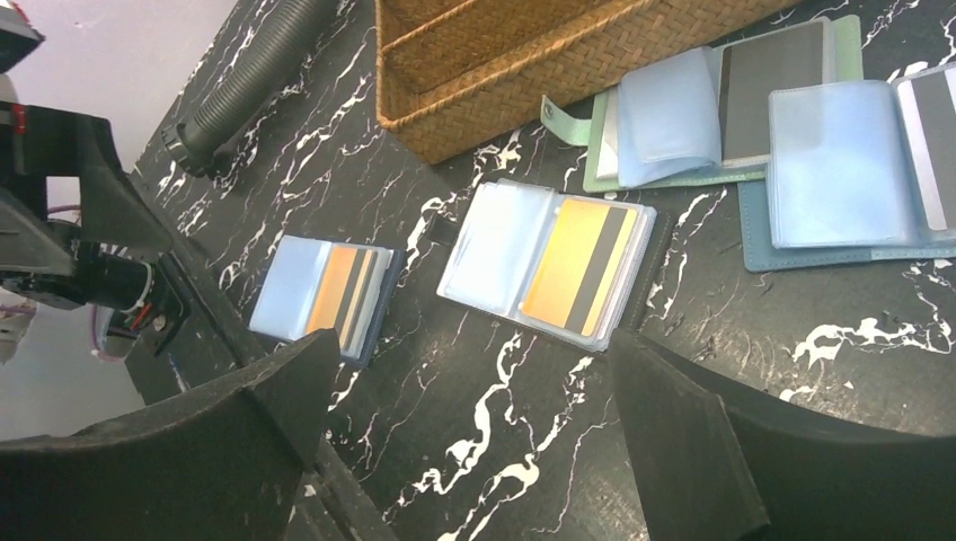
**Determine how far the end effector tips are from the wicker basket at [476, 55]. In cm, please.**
Approximately 34.4 centimetres.

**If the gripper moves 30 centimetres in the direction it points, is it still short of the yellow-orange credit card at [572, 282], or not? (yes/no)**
No.

